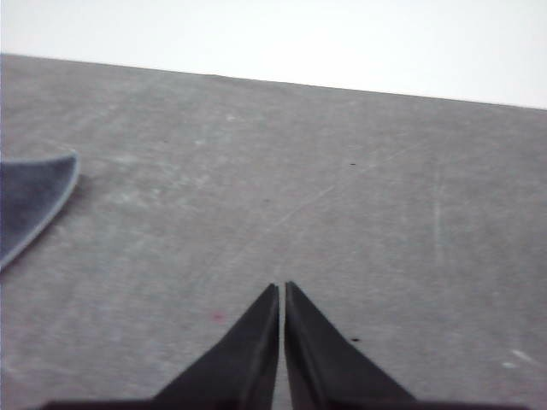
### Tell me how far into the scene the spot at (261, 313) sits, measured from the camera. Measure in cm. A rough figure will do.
10 cm.

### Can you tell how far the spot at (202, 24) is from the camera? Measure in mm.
663 mm.

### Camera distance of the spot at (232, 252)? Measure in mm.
311 mm.

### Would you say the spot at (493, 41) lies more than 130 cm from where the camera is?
No.

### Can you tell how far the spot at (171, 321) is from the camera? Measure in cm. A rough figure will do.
25 cm.

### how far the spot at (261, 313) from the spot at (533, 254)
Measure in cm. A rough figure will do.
32 cm.

